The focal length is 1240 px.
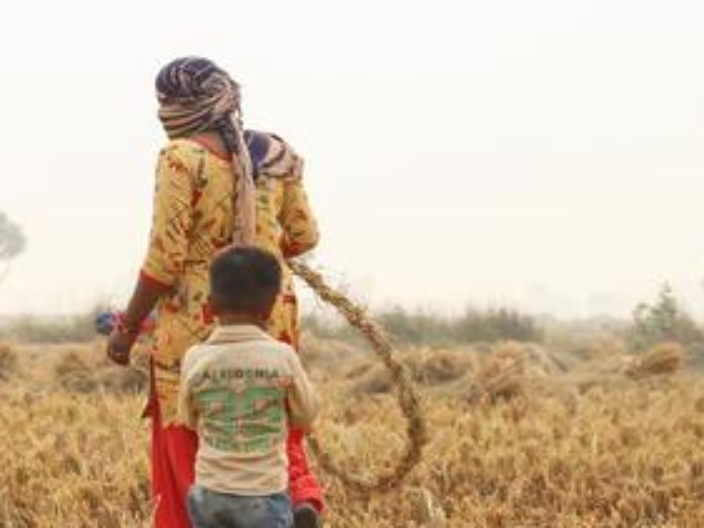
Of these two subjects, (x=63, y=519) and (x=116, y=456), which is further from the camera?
(x=116, y=456)

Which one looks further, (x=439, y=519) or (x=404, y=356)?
(x=404, y=356)

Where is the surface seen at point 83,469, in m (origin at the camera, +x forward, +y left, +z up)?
(5.89, 1.29, -1.00)

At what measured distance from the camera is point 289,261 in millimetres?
4278

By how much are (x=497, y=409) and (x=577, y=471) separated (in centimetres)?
282

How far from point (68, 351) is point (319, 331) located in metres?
7.48

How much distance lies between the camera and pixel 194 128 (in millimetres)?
3952

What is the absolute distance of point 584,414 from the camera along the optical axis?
9.18 metres

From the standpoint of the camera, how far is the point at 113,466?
6048 mm

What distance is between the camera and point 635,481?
597 cm

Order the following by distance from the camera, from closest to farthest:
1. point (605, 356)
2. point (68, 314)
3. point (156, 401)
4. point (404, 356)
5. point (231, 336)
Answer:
point (231, 336)
point (156, 401)
point (404, 356)
point (605, 356)
point (68, 314)

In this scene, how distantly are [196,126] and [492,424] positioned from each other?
4649 millimetres

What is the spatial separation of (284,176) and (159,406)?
86cm

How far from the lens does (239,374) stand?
331 centimetres

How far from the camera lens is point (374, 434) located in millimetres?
7955

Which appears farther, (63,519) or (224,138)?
(63,519)

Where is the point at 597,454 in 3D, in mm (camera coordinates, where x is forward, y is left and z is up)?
(6898, -1290, -1019)

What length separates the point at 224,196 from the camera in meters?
3.89

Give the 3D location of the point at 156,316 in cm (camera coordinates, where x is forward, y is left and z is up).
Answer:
(408, 65, -17)

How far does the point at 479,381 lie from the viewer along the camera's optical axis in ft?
35.6

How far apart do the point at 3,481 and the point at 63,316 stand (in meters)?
21.4

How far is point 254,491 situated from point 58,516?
6.21 ft

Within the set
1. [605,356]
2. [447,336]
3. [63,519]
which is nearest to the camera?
[63,519]
